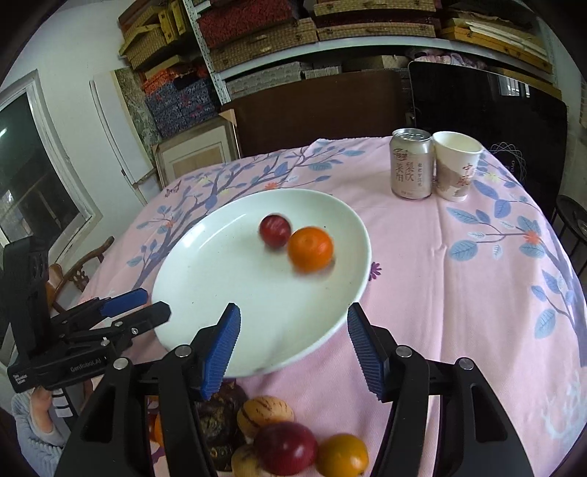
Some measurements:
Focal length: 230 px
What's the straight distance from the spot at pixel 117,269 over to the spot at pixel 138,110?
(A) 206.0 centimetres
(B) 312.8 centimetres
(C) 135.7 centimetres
C
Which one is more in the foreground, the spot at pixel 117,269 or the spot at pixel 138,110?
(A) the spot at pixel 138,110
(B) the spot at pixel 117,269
B
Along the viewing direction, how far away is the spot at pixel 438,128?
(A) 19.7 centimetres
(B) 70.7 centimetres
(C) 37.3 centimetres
B
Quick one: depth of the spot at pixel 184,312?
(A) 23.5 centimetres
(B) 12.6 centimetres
A
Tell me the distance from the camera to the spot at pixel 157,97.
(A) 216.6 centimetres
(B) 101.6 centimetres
B
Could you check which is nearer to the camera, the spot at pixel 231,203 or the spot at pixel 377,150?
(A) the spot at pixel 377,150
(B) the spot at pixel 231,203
B
